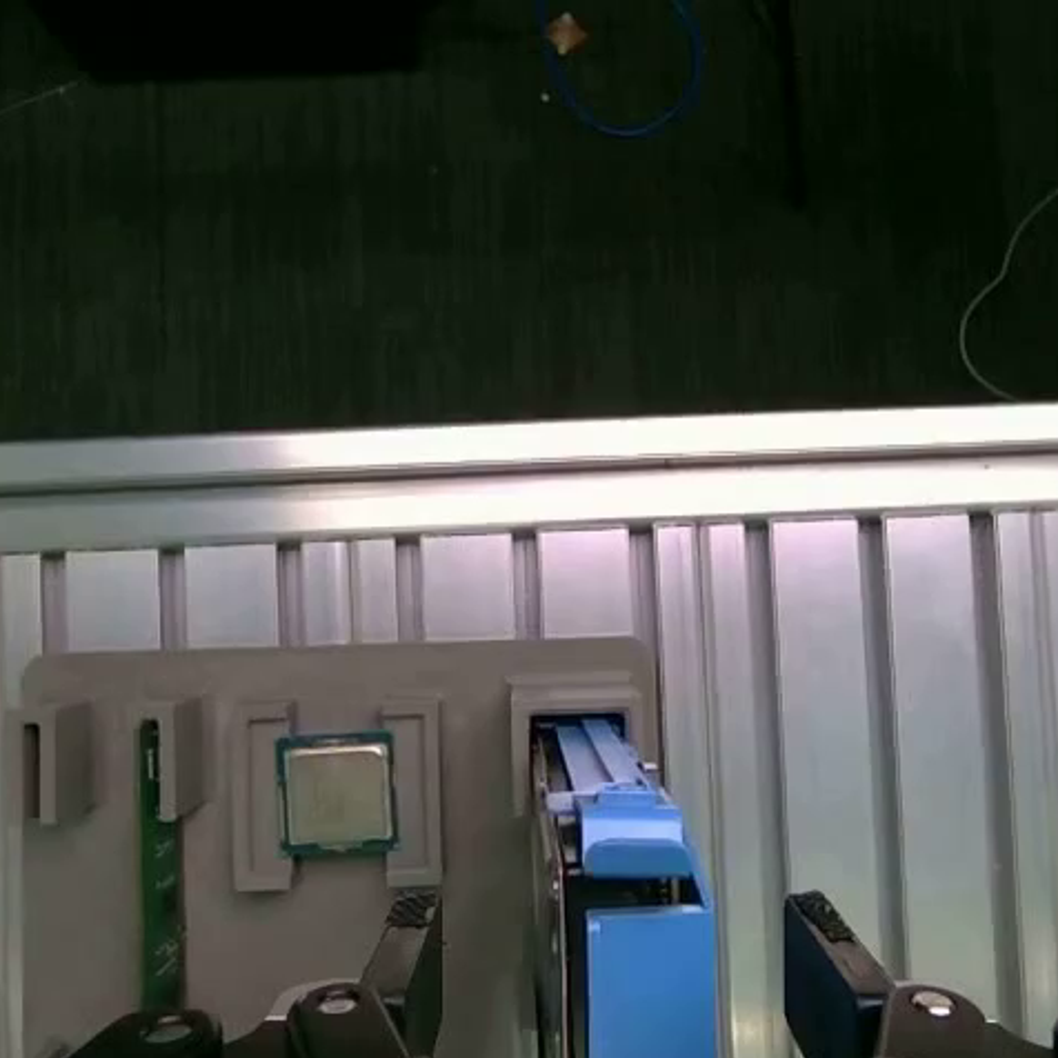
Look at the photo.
1. For this image, determine the depth of the processor chip at 332,776. Report lengths in centimeters.
approx. 27.2 centimeters
2. how wide the processor chip at 332,776 is, in centimeters?
approx. 3.4 centimeters
